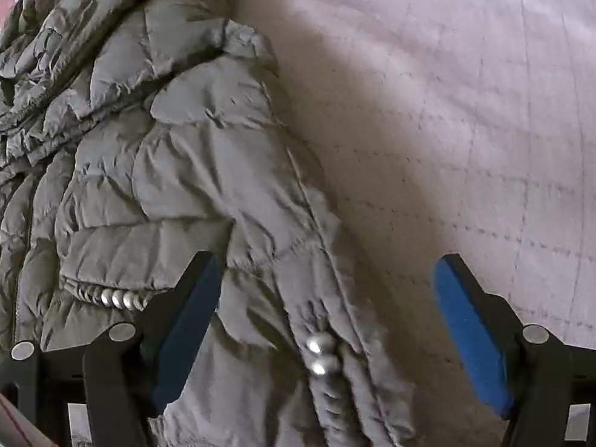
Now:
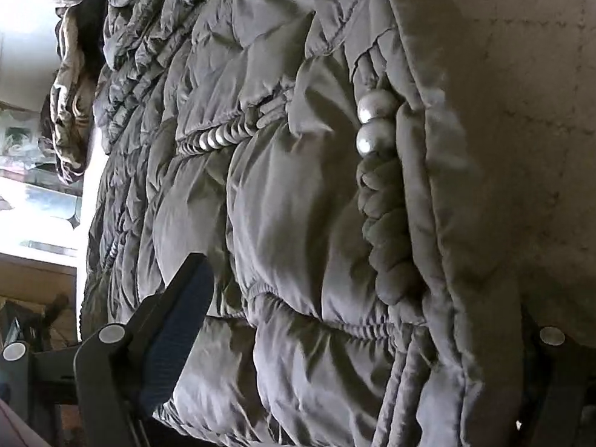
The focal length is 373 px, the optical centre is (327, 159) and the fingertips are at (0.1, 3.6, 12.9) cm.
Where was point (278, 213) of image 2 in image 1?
[236, 401]
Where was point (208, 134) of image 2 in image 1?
[113, 293]
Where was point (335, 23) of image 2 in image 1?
[266, 252]
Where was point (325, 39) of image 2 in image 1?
[251, 258]
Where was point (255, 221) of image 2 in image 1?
[205, 401]
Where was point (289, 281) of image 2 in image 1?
[249, 446]
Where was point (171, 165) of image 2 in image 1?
[55, 299]
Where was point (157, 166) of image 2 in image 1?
[37, 293]
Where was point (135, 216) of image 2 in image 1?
[1, 328]
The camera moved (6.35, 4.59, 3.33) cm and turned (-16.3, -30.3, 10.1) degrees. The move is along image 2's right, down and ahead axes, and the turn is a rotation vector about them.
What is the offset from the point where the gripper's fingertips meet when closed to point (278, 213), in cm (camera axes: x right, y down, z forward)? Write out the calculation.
In image 1: (236, 401)
Lens distortion: too large to triangulate
Estimated depth ≈ 12.1 cm
Right of the camera = (x − centre x) × depth / focal length = (278 − 327) × 12.1 / 373 = -1.6 cm
Down from the camera = (y − centre y) × depth / focal length = (213 − 159) × 12.1 / 373 = 1.8 cm
From the fingertips = (right, down, depth) − fingertips = (-1.6, 1.8, 12.1) − (0.1, 3.6, 12.9) = (-1.7, -1.8, -0.8) cm
Between the fingers? no
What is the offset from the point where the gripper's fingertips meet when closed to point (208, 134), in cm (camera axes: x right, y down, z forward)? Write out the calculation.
In image 1: (113, 293)
Lens distortion: too large to triangulate
Estimated depth ≈ 20.1 cm
Right of the camera ≈ -6.7 cm
Down from the camera ≈ -1.4 cm
From the fingertips = (right, down, depth) − fingertips = (-6.7, -1.4, 20.1) − (0.1, 3.6, 12.9) = (-6.8, -5.0, 7.2) cm
Between the fingers? no
